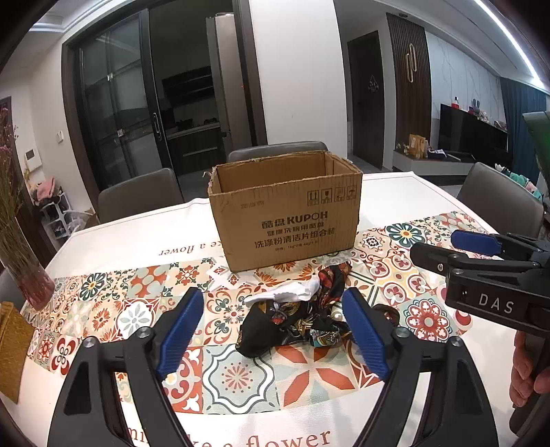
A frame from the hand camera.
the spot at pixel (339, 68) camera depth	105cm
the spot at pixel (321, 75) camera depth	108cm
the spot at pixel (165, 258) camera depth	41cm
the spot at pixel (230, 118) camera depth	139cm
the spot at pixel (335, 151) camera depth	141cm
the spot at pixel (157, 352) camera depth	6cm
